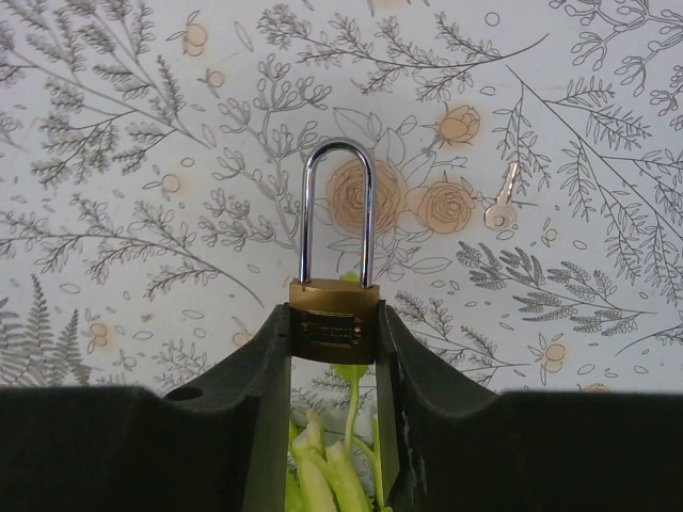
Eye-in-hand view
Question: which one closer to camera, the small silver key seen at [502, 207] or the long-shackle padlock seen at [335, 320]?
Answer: the long-shackle padlock

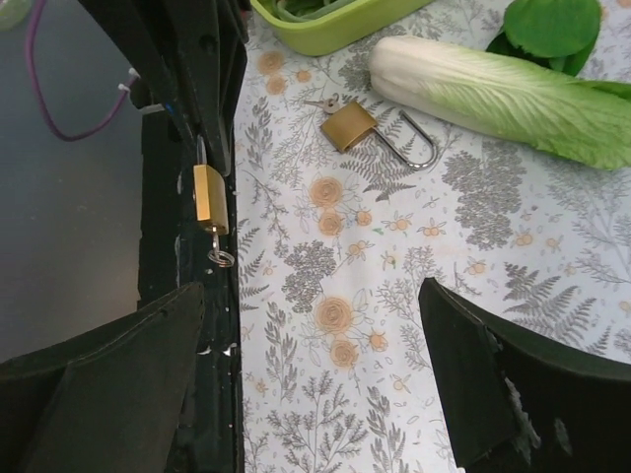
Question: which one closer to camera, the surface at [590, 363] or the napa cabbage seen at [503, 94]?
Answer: the surface at [590, 363]

